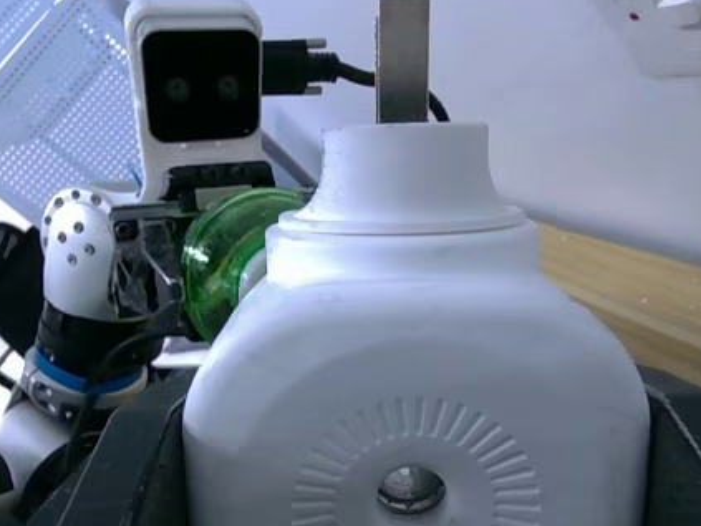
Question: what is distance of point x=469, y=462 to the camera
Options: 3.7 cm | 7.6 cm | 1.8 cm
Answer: 7.6 cm

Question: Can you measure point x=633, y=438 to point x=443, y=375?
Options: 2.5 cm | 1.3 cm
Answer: 2.5 cm

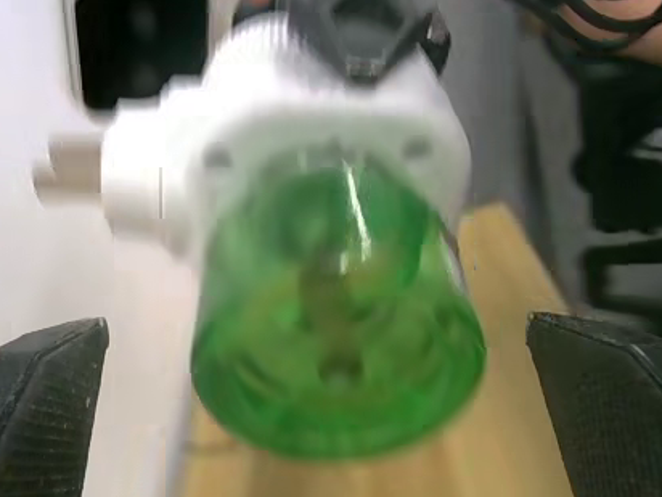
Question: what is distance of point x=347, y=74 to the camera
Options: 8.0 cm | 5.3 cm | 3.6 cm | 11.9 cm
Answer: 11.9 cm

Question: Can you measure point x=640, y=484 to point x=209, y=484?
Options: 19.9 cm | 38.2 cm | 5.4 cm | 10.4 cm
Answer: 38.2 cm

